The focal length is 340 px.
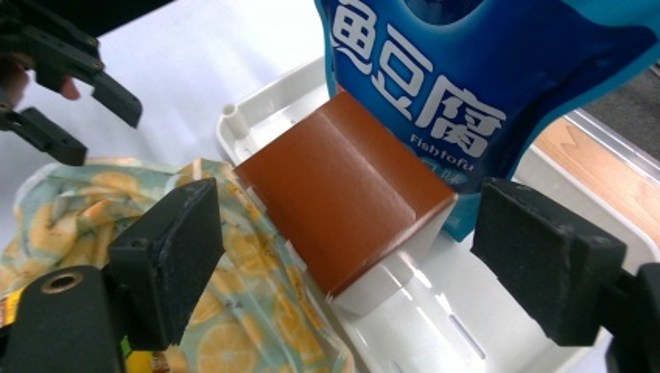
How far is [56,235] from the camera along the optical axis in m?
0.25

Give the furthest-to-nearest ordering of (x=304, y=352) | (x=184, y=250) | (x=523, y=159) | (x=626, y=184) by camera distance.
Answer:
(x=626, y=184)
(x=523, y=159)
(x=304, y=352)
(x=184, y=250)

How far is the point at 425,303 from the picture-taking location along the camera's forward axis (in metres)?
0.26

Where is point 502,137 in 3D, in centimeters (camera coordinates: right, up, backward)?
(7.8, 2.2, -15.1)

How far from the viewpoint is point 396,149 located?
135 millimetres

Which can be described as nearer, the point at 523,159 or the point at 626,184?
the point at 523,159

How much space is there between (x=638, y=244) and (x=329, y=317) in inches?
8.95

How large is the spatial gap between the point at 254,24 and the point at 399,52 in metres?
0.32

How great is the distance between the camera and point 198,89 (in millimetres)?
388

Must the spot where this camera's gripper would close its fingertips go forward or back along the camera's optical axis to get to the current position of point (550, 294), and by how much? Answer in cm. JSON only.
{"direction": "back", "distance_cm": 4.2}

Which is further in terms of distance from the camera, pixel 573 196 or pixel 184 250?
pixel 573 196

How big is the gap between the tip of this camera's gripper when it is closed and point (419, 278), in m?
0.18

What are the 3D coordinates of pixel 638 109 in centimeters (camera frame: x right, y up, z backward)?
(99.7, 24.6, -108.1)

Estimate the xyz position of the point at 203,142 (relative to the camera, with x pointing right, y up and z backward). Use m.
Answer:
(-0.132, 0.046, -0.355)

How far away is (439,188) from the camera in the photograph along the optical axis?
0.413ft

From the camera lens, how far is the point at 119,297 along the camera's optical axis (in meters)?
0.06

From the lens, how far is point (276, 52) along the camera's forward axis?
1.319 ft

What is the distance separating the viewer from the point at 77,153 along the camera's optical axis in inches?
8.47

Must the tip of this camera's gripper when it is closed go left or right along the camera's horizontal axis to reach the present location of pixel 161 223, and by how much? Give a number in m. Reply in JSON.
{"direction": "left", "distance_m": 0.044}

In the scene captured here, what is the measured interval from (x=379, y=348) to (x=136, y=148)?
1.025 feet

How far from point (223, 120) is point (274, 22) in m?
0.18

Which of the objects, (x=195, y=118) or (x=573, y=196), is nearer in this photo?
(x=573, y=196)

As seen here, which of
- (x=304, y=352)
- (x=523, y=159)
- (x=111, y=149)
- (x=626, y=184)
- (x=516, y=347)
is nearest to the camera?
(x=304, y=352)

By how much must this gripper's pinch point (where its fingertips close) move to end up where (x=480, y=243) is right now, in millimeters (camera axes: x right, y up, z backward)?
(34, -10, 18)

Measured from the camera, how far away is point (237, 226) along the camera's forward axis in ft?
0.89

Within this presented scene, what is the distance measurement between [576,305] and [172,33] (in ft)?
1.62

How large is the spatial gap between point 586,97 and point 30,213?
0.35 meters
